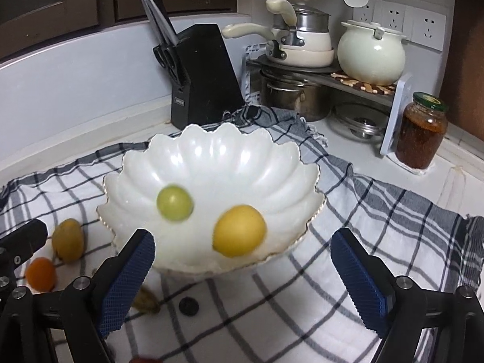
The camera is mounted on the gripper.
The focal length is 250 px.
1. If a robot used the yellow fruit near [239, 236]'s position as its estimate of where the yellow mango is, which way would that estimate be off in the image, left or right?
right
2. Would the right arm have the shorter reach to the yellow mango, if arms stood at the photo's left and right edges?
no
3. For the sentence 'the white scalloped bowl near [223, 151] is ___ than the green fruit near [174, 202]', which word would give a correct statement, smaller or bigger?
bigger
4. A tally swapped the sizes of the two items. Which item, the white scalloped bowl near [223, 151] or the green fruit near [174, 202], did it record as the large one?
the green fruit
